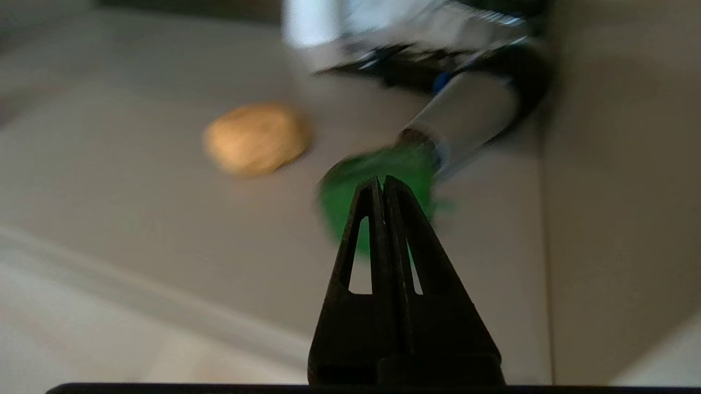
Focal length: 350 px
> Distance, pixel 493,32 to pixel 473,71? Use inches.
7 in
> Can you tell if pixel 403,57 is more than 40 in away from the camera? (yes/no)
no
> For pixel 493,32 and pixel 520,68, whose distance to the camera is larger?
pixel 493,32
> Compute the norm of the vector from pixel 489,76 to pixel 403,57. Use inches.
7 in
> checking depth order, pixel 374,25 or pixel 473,71 nearer the camera?
pixel 473,71
